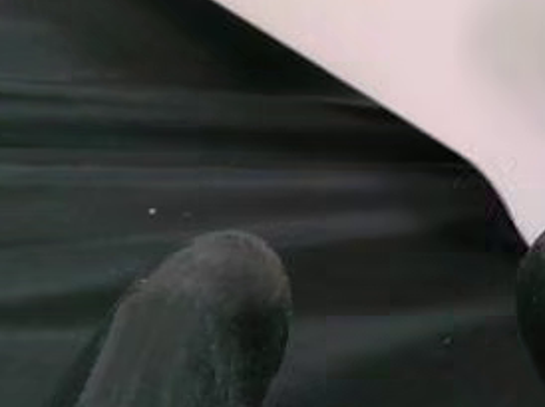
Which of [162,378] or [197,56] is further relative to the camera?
[197,56]

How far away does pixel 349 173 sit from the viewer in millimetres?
210

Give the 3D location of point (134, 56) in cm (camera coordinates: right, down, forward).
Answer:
(-4.4, -4.7, 26.5)

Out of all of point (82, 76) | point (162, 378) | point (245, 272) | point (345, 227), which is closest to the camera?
point (162, 378)

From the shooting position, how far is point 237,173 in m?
0.21

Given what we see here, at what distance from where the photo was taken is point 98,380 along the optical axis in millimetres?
66

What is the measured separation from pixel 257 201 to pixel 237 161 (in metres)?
0.02

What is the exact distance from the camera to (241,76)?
250mm

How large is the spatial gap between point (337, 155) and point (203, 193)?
1.45 inches

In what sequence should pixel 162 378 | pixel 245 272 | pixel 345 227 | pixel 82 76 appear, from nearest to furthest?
pixel 162 378 → pixel 245 272 → pixel 345 227 → pixel 82 76

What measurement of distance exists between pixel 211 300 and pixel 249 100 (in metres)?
0.17

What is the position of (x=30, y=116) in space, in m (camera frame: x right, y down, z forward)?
(-0.070, -0.025, 0.241)

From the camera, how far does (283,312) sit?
9.7 centimetres

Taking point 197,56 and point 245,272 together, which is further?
point 197,56

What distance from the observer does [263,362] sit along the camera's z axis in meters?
0.09

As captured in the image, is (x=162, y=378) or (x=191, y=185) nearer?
(x=162, y=378)

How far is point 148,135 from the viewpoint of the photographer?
0.23 m

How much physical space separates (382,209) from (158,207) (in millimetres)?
55

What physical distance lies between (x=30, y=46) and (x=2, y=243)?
102 mm

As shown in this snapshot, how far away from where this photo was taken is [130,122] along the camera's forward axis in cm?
23.5

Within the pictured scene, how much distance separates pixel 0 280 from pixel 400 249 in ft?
0.29

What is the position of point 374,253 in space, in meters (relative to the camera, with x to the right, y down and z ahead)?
(0.024, 0.012, 0.187)

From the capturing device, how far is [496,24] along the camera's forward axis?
0.524ft
